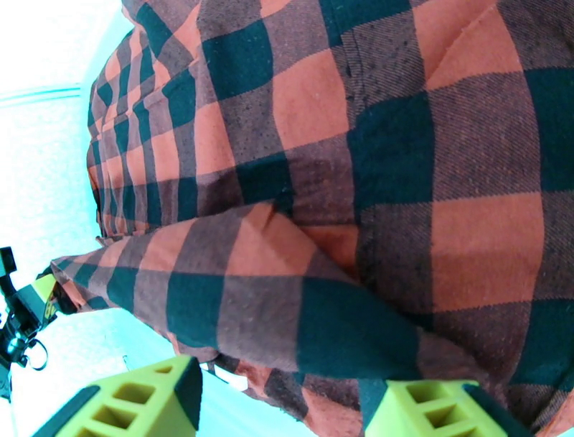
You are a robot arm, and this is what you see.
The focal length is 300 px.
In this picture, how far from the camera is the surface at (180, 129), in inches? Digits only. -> 8.3
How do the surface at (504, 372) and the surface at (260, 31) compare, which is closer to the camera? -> surface at (504, 372)
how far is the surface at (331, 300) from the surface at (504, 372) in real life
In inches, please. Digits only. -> 3.0
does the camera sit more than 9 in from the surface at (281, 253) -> Nope.
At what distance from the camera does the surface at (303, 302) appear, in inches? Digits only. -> 4.2
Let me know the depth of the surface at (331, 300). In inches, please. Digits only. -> 4.1
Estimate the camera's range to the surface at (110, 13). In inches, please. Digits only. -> 13.1
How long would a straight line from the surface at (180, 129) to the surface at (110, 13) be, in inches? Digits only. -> 14.4
